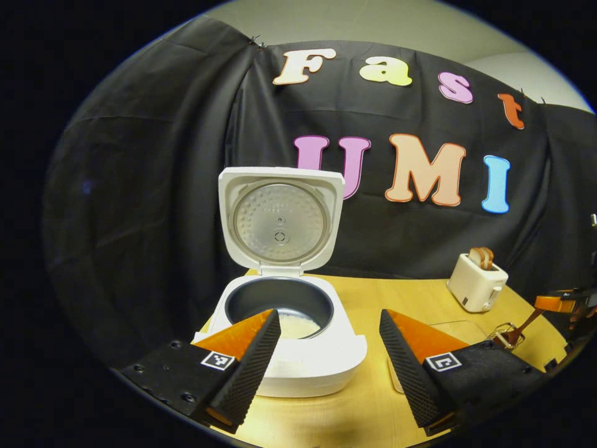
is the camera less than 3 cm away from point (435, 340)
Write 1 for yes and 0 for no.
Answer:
0
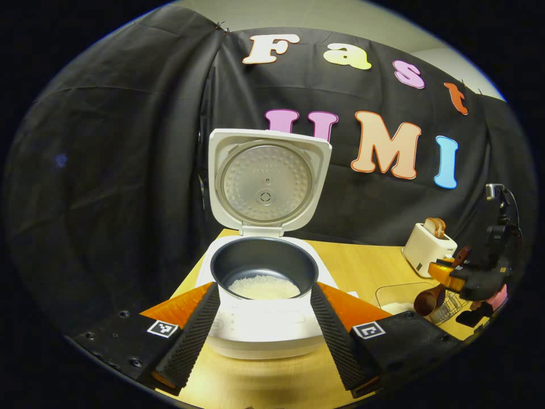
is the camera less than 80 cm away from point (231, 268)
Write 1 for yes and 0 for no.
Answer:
1
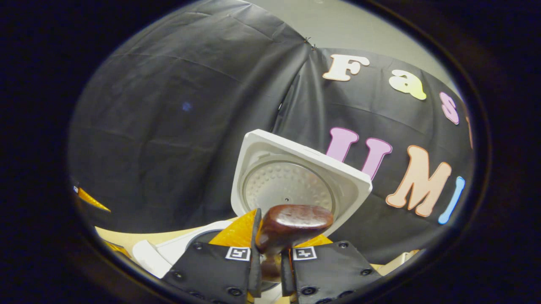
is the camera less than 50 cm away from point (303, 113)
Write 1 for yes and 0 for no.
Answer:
0
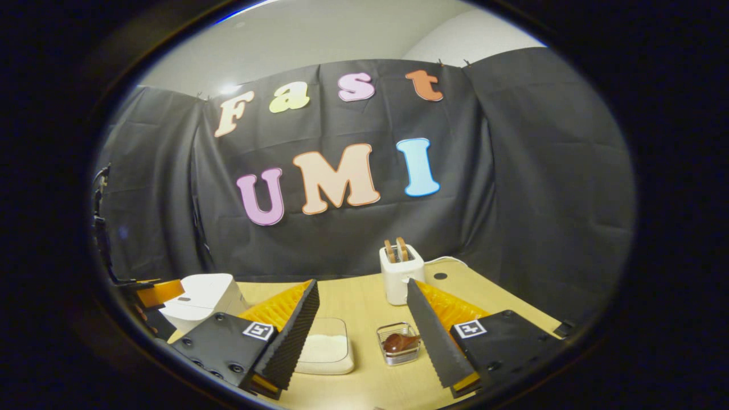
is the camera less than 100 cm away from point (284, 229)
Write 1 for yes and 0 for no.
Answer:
1
